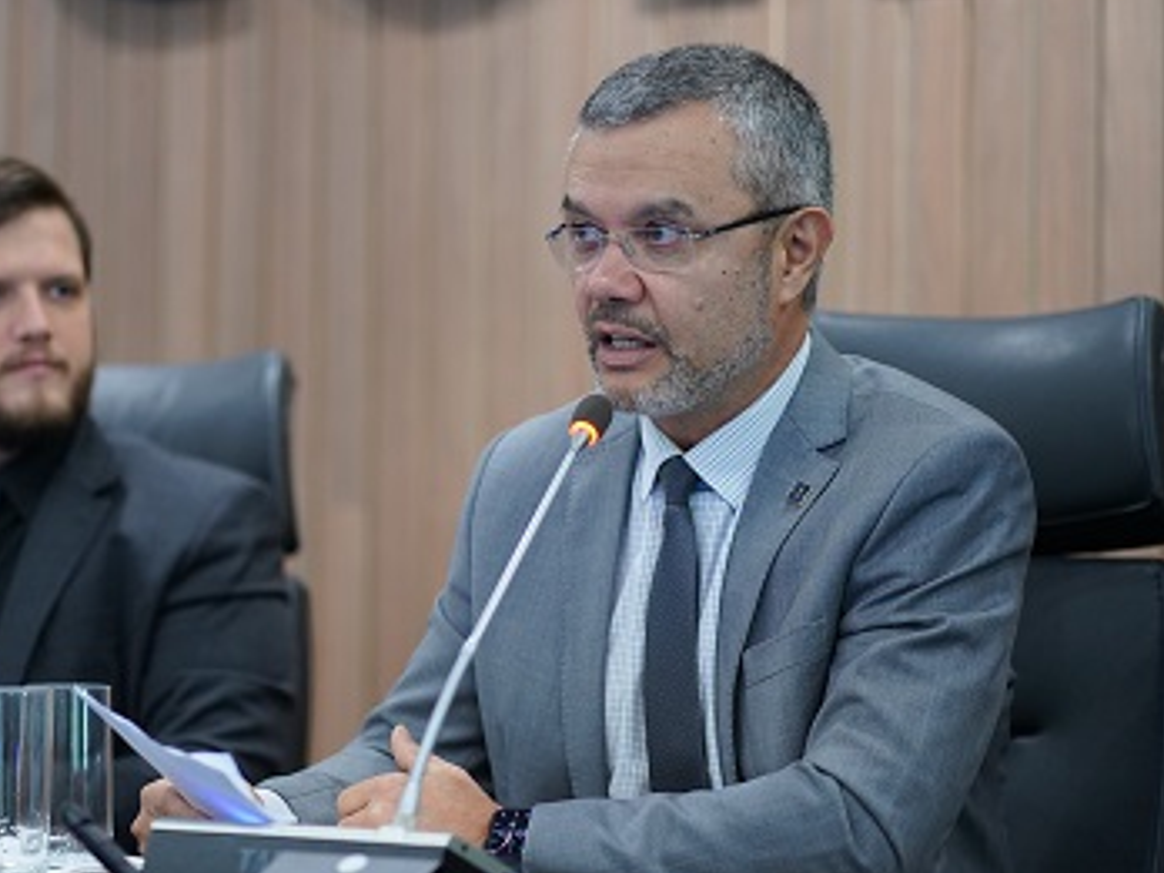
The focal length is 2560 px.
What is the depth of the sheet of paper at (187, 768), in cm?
224.4
